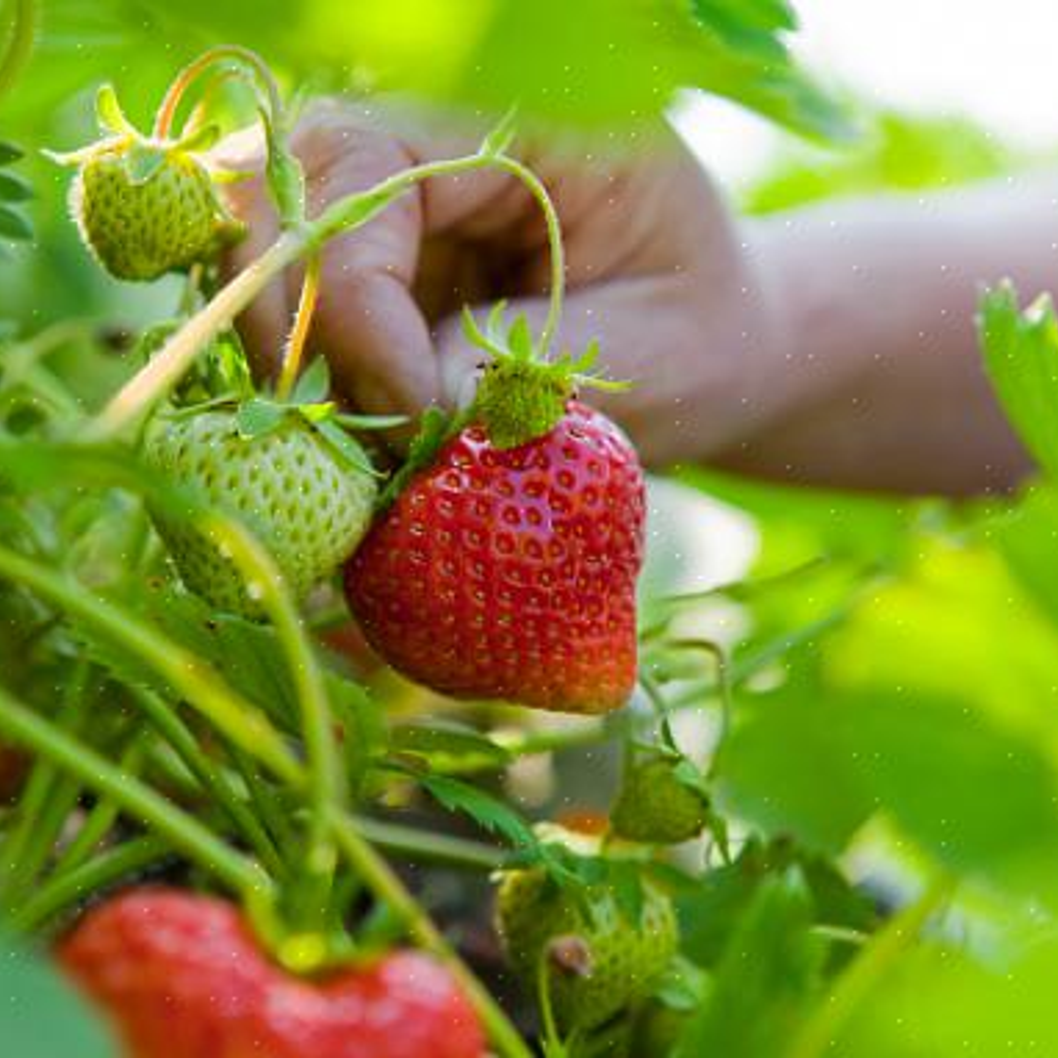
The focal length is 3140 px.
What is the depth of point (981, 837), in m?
0.29
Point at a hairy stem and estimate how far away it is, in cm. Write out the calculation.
Pixel: (270, 272)
Endpoints: (81, 433), (502, 156)
Span in pixels = √((502 - 81)² + (433 - 156)²) = 504 px
Real span ≈ 5.7 cm
Distance from the camera = focal length · real span / span in pixels = 3140 · 5.7 / 504 = 35.5 cm
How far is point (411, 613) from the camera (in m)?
0.41
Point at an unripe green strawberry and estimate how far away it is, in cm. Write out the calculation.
Pixel: (261, 497)
Endpoints: (145, 458), (364, 533)
Span in pixels = √((364 - 145)² + (533 - 458)²) = 231 px
Real span ≈ 2.8 cm
Distance from the camera = focal length · real span / span in pixels = 3140 · 2.8 / 231 = 38.1 cm
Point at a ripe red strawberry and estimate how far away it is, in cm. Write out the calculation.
Pixel: (513, 549)
Endpoints: (483, 696), (552, 364)
Span in pixels = √((552 - 483)² + (696 - 364)²) = 339 px
Real span ≈ 4.5 cm
Distance from the camera = focal length · real span / span in pixels = 3140 · 4.5 / 339 = 41.7 cm
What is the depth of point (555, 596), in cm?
41.8
